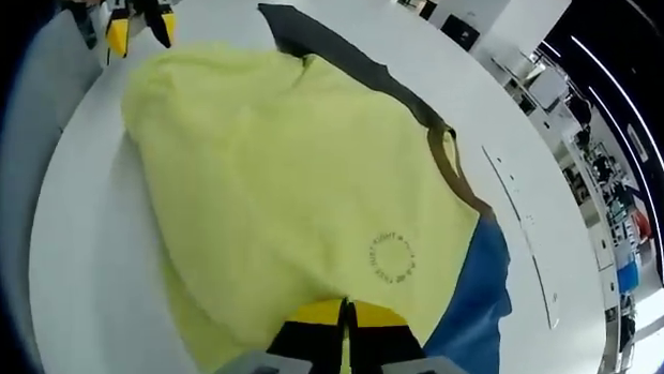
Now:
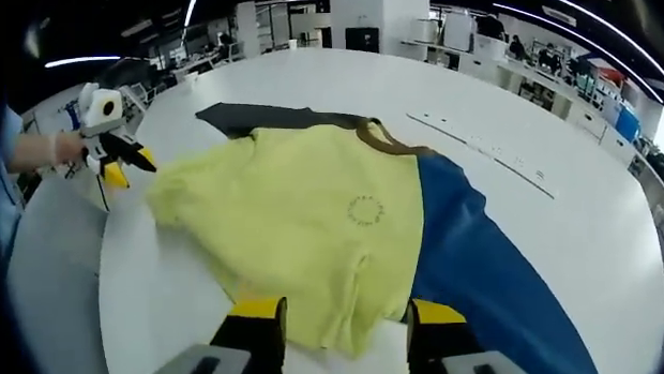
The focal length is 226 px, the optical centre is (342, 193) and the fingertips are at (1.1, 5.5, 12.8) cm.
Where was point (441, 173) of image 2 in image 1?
[491, 252]
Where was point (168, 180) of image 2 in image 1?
[158, 72]
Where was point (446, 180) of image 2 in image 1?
[490, 265]
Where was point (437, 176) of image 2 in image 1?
[485, 254]
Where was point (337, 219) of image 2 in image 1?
[354, 250]
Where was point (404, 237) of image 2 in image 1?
[418, 317]
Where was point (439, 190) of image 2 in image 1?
[479, 275]
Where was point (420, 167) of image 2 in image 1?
[475, 232]
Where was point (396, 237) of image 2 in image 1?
[410, 314]
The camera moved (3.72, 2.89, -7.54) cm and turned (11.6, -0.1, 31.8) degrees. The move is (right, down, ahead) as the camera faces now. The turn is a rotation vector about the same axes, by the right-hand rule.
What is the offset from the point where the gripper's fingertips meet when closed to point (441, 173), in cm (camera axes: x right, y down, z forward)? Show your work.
Same point in image 1: (491, 252)
Lens distortion: too large to triangulate
Depth ≈ 23.0 cm
Right of the camera ≈ 10.8 cm
Down from the camera ≈ -2.3 cm
From the fingertips = (right, down, depth) − fingertips = (10.8, -2.3, 23.0) − (1.1, 5.5, 12.8) = (9.7, -7.8, 10.2) cm
Is that point where the fingertips would close? no
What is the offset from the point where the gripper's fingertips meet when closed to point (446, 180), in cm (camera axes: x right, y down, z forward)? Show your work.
Same point in image 1: (490, 265)
Lens distortion: too large to triangulate
Depth ≈ 22.2 cm
Right of the camera ≈ 10.9 cm
Down from the camera ≈ -1.4 cm
From the fingertips = (right, down, depth) − fingertips = (10.9, -1.4, 22.2) − (1.1, 5.5, 12.8) = (9.8, -6.9, 9.4) cm
Is that point where the fingertips would close? no
